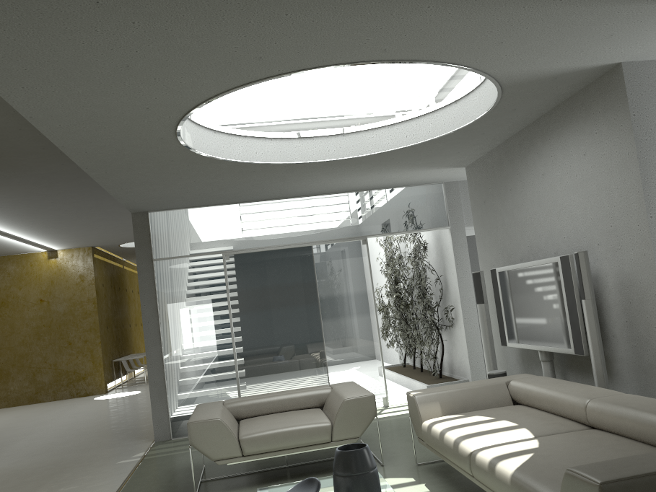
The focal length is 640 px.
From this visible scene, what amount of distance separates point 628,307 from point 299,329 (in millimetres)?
4123

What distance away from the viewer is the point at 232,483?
16.8ft

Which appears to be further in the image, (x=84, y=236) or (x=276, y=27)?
(x=84, y=236)

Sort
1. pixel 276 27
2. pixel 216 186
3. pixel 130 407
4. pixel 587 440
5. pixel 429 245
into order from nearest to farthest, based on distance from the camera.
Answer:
1. pixel 276 27
2. pixel 587 440
3. pixel 216 186
4. pixel 429 245
5. pixel 130 407

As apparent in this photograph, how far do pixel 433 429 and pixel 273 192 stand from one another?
3927mm

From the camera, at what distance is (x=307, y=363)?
25.4 ft

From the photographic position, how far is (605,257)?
4753mm

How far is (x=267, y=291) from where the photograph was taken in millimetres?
7762

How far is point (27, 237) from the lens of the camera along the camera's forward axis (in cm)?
1225

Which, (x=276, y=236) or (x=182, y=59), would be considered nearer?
(x=182, y=59)

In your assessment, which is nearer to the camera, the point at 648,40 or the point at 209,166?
the point at 648,40

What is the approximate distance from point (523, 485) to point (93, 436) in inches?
274

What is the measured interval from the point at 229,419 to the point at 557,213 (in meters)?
3.24

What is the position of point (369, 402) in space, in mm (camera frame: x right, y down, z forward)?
(333, 1247, 5068)

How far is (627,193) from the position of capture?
4.41m

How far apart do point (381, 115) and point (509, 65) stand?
6.19ft

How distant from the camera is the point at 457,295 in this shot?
817cm

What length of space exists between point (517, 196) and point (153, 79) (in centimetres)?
378

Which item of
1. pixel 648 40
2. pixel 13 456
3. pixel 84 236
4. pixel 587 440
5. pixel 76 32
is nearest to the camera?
pixel 76 32

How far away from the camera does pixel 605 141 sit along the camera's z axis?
4.60m

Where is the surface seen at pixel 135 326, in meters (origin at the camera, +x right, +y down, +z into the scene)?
(-5.67, 2.37, 18.97)

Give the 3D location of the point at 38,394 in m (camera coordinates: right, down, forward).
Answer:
(-6.29, 3.23, 14.05)

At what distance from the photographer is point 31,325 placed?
14.2 meters
